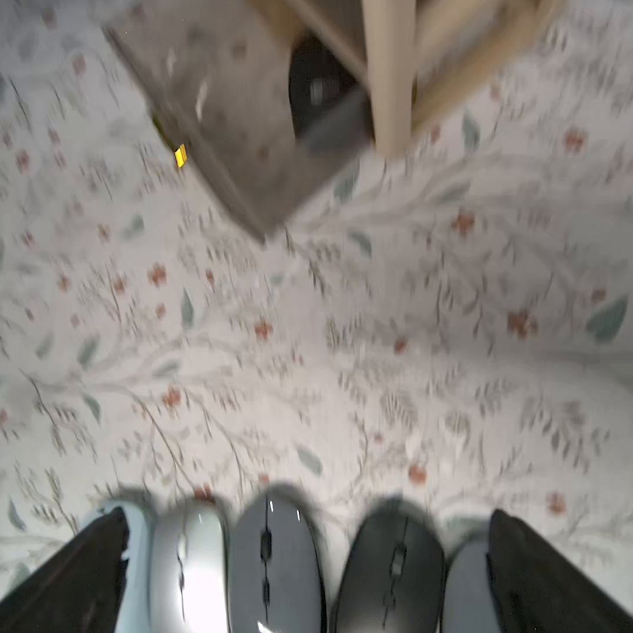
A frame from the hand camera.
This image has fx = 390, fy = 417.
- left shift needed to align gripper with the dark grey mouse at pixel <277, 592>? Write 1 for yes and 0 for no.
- 1
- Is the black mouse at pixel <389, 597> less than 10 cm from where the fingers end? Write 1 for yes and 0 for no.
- 0
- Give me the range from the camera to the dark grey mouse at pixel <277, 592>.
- 24.2 cm.
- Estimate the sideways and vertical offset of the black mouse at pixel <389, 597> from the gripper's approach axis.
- Right: 4.5 cm; down: 15.7 cm.
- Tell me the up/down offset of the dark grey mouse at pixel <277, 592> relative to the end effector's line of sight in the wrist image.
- Down: 16.3 cm.
